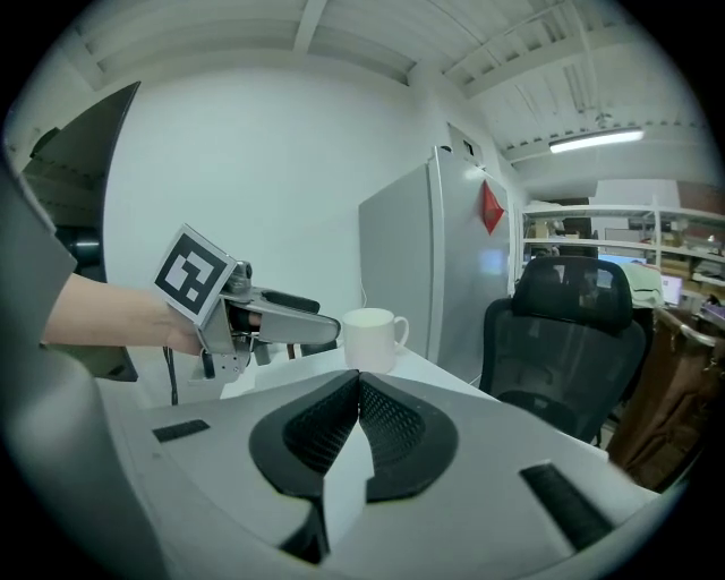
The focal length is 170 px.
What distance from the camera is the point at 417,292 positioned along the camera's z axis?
0.55 meters

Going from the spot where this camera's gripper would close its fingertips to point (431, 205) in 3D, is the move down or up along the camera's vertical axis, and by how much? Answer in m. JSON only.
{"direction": "up", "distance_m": 0.291}

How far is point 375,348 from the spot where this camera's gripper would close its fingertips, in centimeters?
15.1

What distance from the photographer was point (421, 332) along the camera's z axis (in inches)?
21.51

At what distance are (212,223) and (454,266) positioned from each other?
98.1 centimetres

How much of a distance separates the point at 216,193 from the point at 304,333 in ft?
2.91

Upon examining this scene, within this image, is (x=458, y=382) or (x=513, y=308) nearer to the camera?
(x=458, y=382)

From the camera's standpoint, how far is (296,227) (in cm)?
78.1

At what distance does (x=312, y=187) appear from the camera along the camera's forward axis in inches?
30.70

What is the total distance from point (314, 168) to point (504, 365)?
1162mm

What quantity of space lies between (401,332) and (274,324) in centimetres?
58.8

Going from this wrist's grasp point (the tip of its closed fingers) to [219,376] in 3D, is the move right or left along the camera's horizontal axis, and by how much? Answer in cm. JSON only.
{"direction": "left", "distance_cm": 14.0}

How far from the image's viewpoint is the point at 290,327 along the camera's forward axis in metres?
0.15

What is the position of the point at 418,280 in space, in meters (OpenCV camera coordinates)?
(0.202, -0.022, 0.539)

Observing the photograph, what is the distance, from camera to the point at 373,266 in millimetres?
814

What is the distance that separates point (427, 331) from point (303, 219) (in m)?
0.74

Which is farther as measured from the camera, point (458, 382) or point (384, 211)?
point (384, 211)

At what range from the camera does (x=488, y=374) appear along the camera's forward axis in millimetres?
460

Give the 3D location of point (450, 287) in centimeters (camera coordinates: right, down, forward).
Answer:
(26.5, 0.0, 45.0)

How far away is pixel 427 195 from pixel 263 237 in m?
0.70

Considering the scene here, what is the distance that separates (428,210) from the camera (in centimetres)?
45.8

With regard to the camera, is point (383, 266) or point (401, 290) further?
point (383, 266)

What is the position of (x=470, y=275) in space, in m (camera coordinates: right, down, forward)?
(0.362, -0.036, 0.484)

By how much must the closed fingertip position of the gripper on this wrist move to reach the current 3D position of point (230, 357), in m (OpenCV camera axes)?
(-0.122, 0.019, 0.038)

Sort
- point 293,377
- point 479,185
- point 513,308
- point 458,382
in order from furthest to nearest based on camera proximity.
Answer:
point 479,185 > point 513,308 > point 293,377 > point 458,382

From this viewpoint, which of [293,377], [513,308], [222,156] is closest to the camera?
[293,377]

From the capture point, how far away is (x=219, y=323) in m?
0.12
